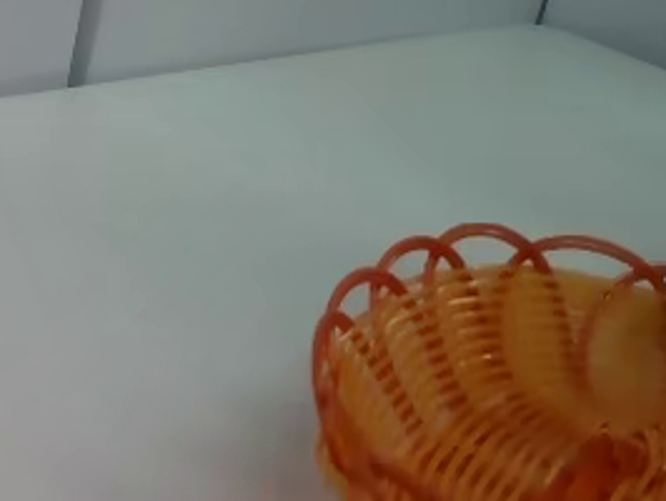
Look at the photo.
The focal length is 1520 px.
Question: So which is further, the basket near (602, 452) or the surface at (8, 43)?
Answer: surface at (8, 43)

Question: So which is further, the surface at (459, 46) or the surface at (66, 106)?
Answer: surface at (459, 46)

Question: So which is further, the surface at (196, 179) or the surface at (496, 159)?
Answer: surface at (496, 159)

Question: So which is further, the surface at (279, 134) or the surface at (289, 304)?
Answer: surface at (279, 134)

Question: What distance separates the surface at (289, 304) from the basket near (602, 452) in centimetres? Digits only.
Answer: 12.0

Question: What's the straight distance from the surface at (8, 43) over to the surface at (496, 159) in centimetres? Digits only.
Answer: 21.2

Question: Based on this photo, what's the distance between the surface at (196, 179) and the surface at (66, 106) in centimetres? Digits only.
Answer: 7.3

